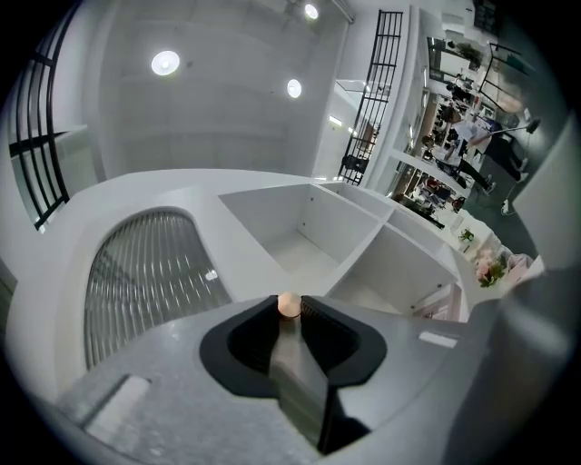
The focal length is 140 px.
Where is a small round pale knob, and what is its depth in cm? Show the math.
Pixel: (290, 302)
Edge pixels: (289, 291), (289, 318)
Size in pixels = 318 − 291 = 27 px
Actual size ≈ 1.9 cm
Distance from the camera = focal length × actual size ÷ size in pixels = 140 × 1.9 ÷ 27 = 9.9 cm
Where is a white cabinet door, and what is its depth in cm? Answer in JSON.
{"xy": [237, 260], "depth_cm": 15.7}
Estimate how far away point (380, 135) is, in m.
3.025
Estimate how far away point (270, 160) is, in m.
4.682
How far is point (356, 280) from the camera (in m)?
0.490
